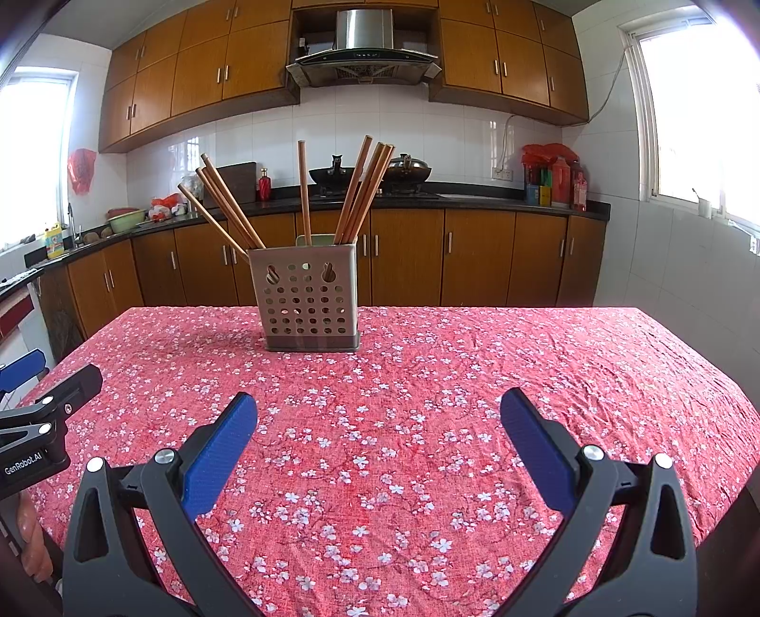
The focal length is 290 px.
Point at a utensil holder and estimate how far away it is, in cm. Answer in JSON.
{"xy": [304, 288], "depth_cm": 35.0}
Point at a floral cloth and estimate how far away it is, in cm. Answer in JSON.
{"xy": [381, 489], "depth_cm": 19.8}
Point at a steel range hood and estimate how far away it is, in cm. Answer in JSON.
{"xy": [362, 56], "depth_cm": 116.8}
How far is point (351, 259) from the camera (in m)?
0.336
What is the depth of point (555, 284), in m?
1.619
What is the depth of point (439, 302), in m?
1.637
